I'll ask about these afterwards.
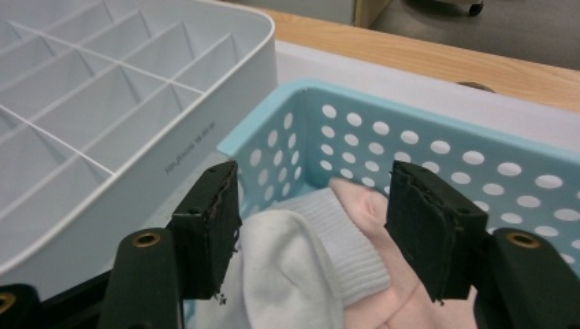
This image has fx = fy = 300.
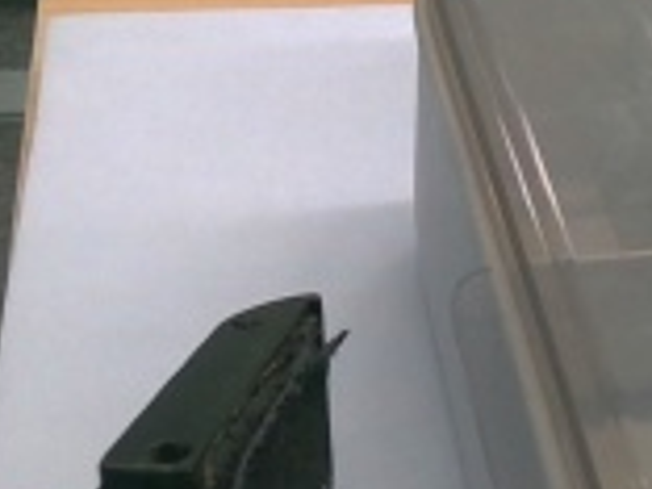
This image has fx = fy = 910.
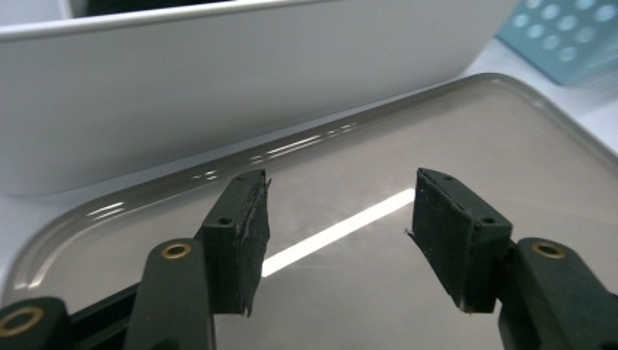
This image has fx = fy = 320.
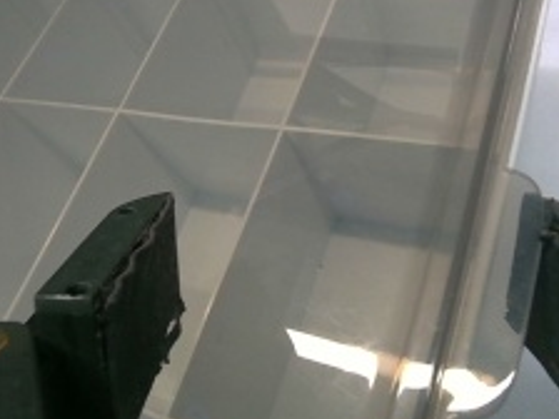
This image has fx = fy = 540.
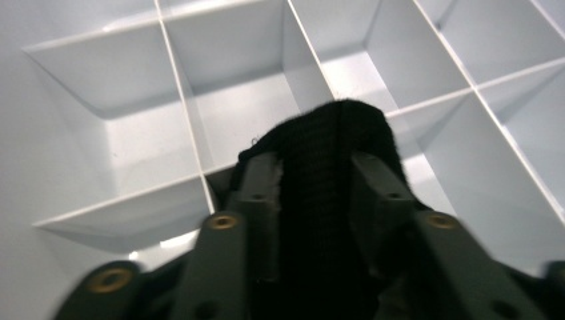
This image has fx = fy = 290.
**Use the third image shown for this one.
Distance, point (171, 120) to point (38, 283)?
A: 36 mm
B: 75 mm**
B

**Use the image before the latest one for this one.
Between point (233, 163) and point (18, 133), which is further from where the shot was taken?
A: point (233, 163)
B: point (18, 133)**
B

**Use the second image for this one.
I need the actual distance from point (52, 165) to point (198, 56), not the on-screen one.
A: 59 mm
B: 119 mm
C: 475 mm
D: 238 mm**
A

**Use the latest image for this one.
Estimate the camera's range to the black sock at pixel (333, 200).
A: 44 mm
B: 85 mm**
B

